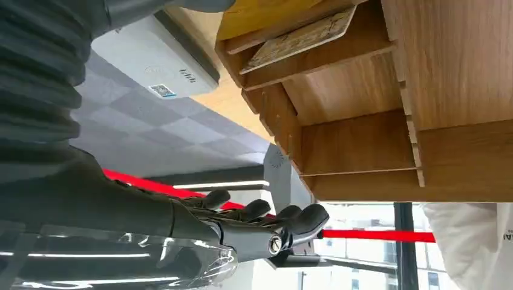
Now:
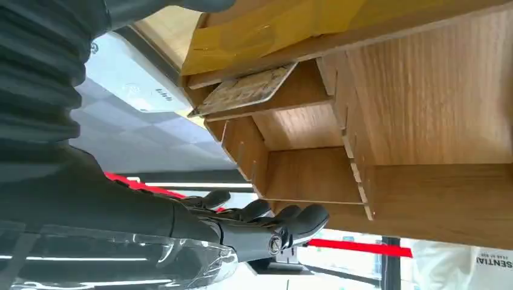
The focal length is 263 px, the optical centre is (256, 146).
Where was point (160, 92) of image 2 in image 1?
[184, 73]
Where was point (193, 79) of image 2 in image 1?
[232, 43]
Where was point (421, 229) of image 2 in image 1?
[483, 191]
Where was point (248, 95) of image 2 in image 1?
[310, 40]
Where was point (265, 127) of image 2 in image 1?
[299, 99]
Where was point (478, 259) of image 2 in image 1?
[505, 236]
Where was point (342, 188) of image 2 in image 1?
[389, 155]
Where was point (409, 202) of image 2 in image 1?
[464, 163]
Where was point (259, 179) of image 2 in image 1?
[296, 153]
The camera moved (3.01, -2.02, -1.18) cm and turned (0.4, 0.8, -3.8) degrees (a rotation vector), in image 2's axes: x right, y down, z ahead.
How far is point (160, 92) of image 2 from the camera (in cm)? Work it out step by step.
Match in image 1: (184, 73)
Lens distortion: small
With the camera's turn undone = (184, 73) rotated by (-0.4, -0.8, 3.8) degrees = (185, 70)
Disparity in x = 185 - 160 = 25 px
Pixels from centre = 185 - 256 = -71 px
Depth = (focal length * move right - pixels from centre * move ahead) / disparity = (263 * 3.01 - (-71) * (-1.18)) / 25 = (791.63 - 83.78) / 25 = 707.85 / 25 = 28.3 cm
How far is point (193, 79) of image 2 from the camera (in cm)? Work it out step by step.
Match in image 1: (232, 43)
Lens distortion: small
With the camera's turn undone = (232, 43) rotated by (-0.4, -0.8, 3.8) degrees = (235, 44)
Disparity in x = 235 - 193 = 42 px
Pixels from centre = 235 - 256 = -21 px
Depth = (focal length * move right - pixels from centre * move ahead) / disparity = (263 * 3.01 - (-21) * (-1.18)) / 42 = (791.63 - 24.78) / 42 = 766.85 / 42 = 18.3 cm
